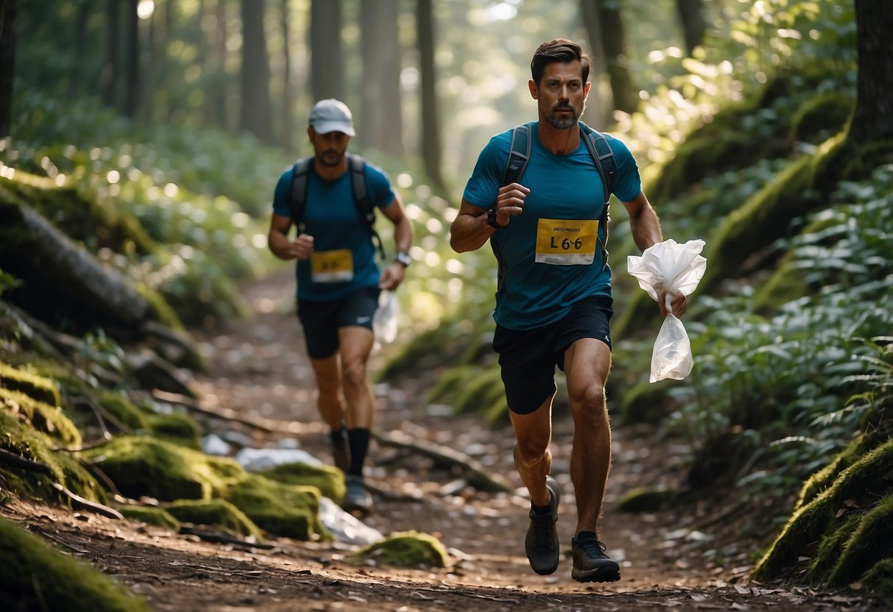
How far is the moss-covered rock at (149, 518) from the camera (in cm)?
1156.2
